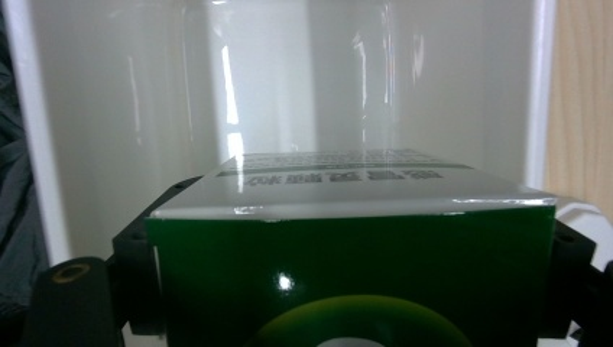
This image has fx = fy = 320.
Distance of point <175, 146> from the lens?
Around 22.9 cm.
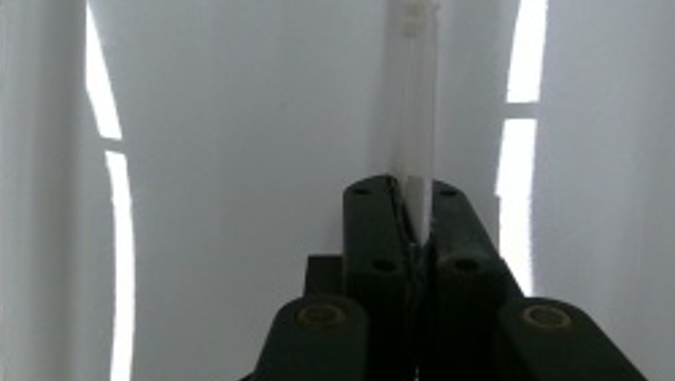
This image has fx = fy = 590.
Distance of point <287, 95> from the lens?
Around 16.7 cm.
